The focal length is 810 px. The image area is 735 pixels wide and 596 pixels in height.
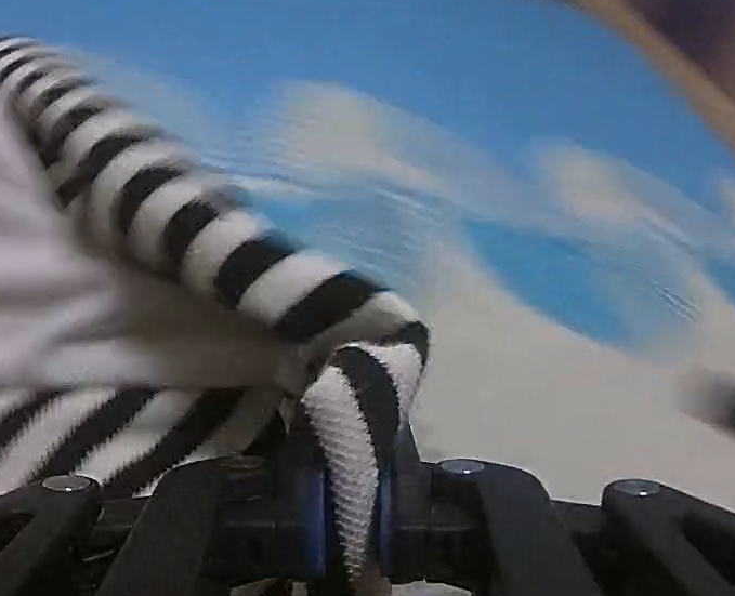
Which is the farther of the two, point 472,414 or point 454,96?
point 454,96

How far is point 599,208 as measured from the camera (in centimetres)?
79.6

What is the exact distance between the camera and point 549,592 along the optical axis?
0.239ft

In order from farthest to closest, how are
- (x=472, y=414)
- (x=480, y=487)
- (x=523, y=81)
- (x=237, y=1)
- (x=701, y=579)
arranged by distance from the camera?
(x=523, y=81)
(x=237, y=1)
(x=472, y=414)
(x=480, y=487)
(x=701, y=579)

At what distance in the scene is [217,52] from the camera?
0.722m

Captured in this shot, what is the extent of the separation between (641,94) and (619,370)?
69.9 cm

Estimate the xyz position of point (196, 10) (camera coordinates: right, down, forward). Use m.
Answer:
(-0.177, -0.295, 0.780)

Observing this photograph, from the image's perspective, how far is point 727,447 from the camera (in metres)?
0.579

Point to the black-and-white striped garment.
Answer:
(202, 224)

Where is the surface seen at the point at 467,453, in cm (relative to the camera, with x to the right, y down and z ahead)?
(5.8, 9.2, 46.3)

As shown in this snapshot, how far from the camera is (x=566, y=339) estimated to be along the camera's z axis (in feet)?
1.964

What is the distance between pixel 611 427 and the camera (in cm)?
54.0

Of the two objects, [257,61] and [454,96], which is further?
[454,96]

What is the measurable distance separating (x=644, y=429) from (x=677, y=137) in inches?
25.65

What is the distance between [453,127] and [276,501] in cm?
73.2

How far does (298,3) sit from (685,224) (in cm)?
51.7

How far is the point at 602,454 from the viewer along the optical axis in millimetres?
513

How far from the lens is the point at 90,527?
90 mm
